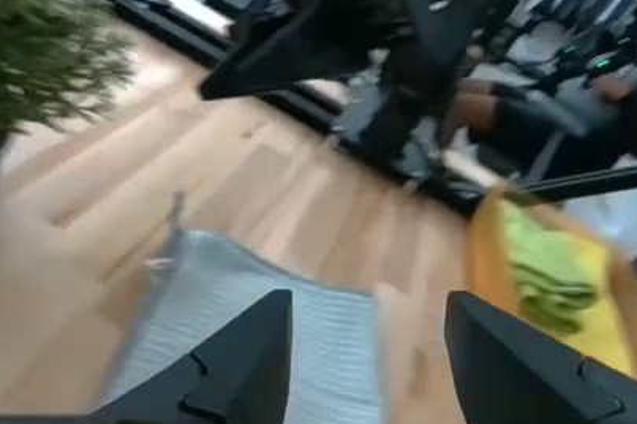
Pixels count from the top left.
How far should I advance the hand so its fingertips are level with the cloth at (315, 364)? -> about 20.7 cm
left or right for the cloth at (315, 364) -> left
Q: Based on the wrist camera image, which vertical direction must the end effector shift to point directly at the cloth at (315, 364)? -> down
